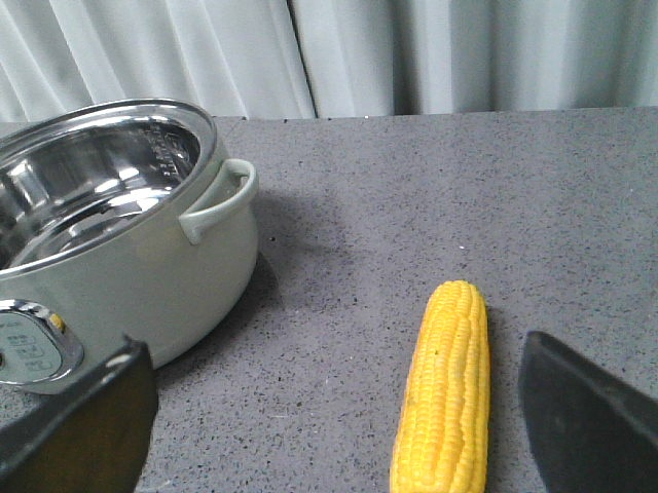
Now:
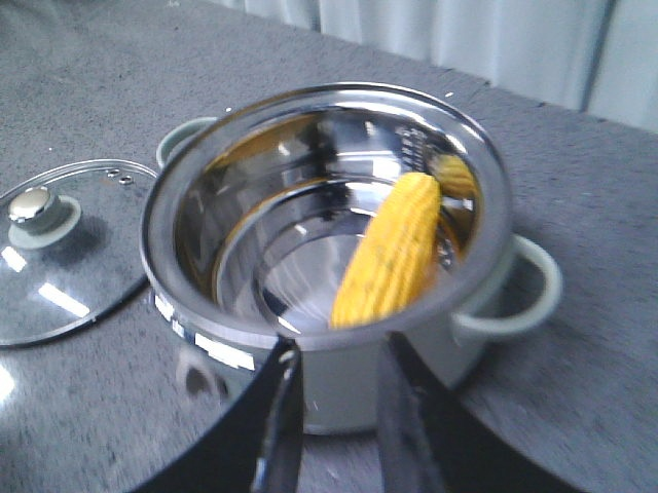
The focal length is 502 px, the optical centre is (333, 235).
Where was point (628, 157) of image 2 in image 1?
[351, 135]
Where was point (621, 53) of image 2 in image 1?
[319, 65]
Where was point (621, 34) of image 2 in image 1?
[313, 50]
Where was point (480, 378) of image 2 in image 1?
[260, 303]
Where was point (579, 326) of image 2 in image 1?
[330, 244]
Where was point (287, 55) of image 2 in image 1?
hidden
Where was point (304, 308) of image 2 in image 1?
hidden
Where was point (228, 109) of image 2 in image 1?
hidden
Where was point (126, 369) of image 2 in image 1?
out of view
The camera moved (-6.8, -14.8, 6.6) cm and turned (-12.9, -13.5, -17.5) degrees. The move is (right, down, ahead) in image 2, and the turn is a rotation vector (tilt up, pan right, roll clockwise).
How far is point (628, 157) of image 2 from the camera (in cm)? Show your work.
Match in image 1: (351, 135)
Lens distortion: small
With the camera's turn undone = (351, 135) rotated by (12.9, 13.5, 17.5) degrees = (530, 34)
Disparity in y = 34 - 157 = -123 px
Pixels from centre = 34 - 235 = -201 px
Depth = (focal length * move down - pixels from centre * move ahead) / disparity = (502 * (-14.8) - (-201) * 6.6) / (-123) = (-7429.6 - (-1326.6)) / (-123) = -6103 / (-123) = 49.6 cm
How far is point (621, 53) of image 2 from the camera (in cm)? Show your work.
Match in image 1: (319, 65)
Lens distortion: small
With the camera's turn undone = (319, 65) rotated by (12.9, 13.5, 17.5) degrees = (522, -58)
Disparity in y = -58 - 53 = -111 px
Pixels from centre = -58 - 235 = -293 px
Depth = (focal length * move down - pixels from centre * move ahead) / disparity = (502 * (-14.8) - (-293) * 6.6) / (-111) = (-7429.6 - (-1933.8)) / (-111) = -5495.8 / (-111) = 49.5 cm
